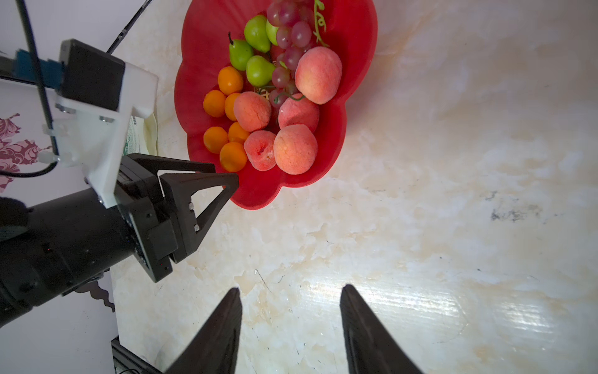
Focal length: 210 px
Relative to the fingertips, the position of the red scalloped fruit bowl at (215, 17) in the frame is higher.
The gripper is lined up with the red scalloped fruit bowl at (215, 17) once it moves 3.5 inches to the left and 5.3 inches up.
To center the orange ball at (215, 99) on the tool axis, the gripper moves 3.7 inches to the left and 2.0 inches up.
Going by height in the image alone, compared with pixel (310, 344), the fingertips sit higher.
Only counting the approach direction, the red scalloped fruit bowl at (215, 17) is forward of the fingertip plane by 9.7 inches.
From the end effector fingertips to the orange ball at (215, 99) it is 9.6 inches.
